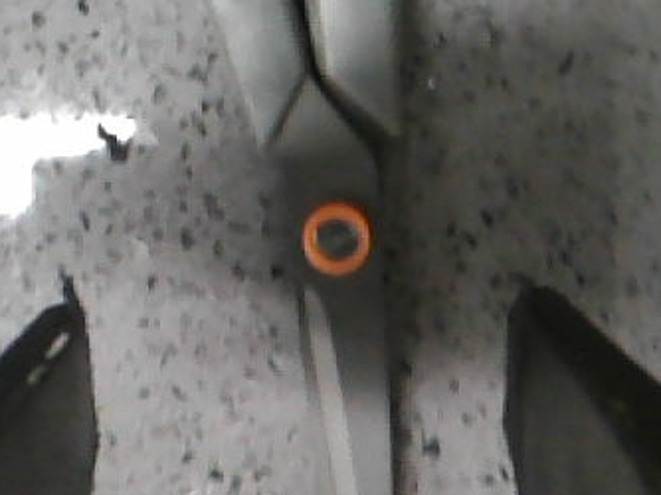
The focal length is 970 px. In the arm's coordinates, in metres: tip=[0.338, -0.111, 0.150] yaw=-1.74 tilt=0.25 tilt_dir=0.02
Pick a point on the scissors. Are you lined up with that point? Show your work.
Scissors: at (303, 2)
Going straight down, the gripper lands at: (310, 281)
Error right in the image ≈ 0.001 m
Error up in the image ≈ 0.044 m
Image right, in the arm's axes = (cos(yaw), sin(yaw)) = (cos(-1.74), sin(-1.74)) = (-0.168, -0.986)
Image up, in the arm's axes = (-sin(yaw), cos(yaw)) = (0.986, -0.168)
Move = error right × image right + error up × image up = 0.001 × (-0.168, -0.986) + 0.044 × (0.986, -0.168) = (0.043, -0.008) m
Goal = tip + move = (0.338, -0.111) + (0.043, -0.008) = (0.381, -0.119) m
Distance to move = √(0.043² + (-0.008)²) = 0.044 m
Lined up (within 0.02 m)? 0.044 ≥ 0.02, so no
